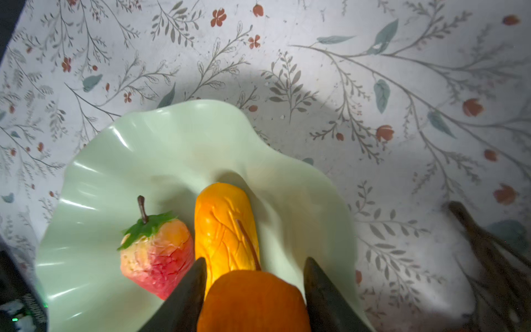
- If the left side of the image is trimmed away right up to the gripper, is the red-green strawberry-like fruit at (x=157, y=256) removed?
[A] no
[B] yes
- B
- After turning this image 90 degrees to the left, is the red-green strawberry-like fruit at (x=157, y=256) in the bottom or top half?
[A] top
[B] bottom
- B
